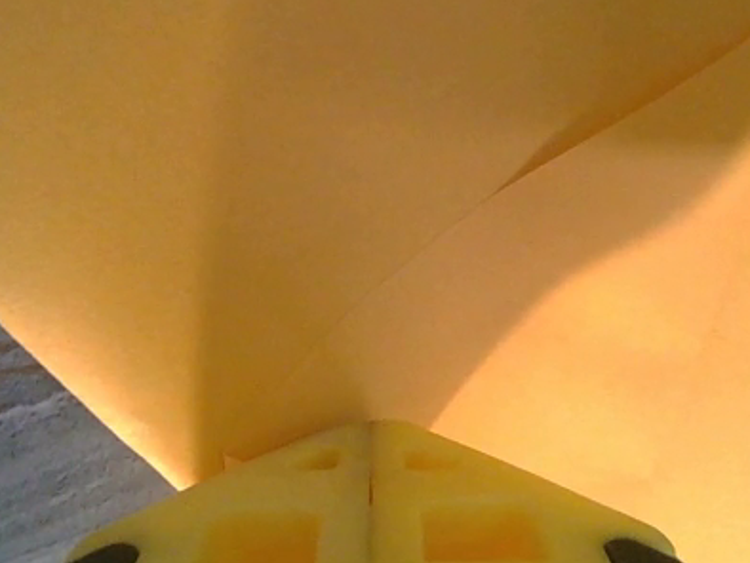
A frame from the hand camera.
Prompt: Tell me how the hand must move, in its own frame, to be at the orange-yellow paper located at (185, 25).
Response: 0.7 inches left, 2.1 inches up, 0.1 inches forward

